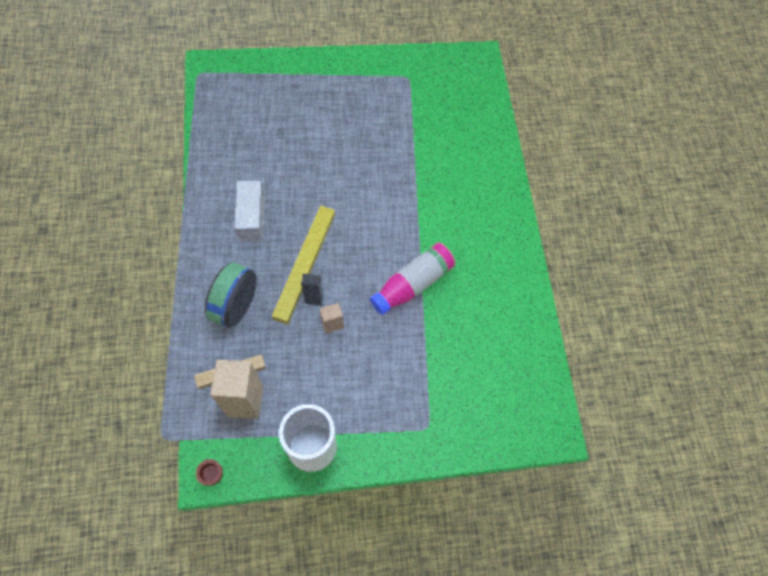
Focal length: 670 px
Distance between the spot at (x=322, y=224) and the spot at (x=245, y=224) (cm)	11.0
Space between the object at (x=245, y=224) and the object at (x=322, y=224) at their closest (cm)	6.0
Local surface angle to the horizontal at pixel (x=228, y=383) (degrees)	0
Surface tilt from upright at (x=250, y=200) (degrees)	89
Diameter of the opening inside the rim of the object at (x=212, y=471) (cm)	2.2
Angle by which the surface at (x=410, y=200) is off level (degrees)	2
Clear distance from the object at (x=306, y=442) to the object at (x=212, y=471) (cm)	8.2
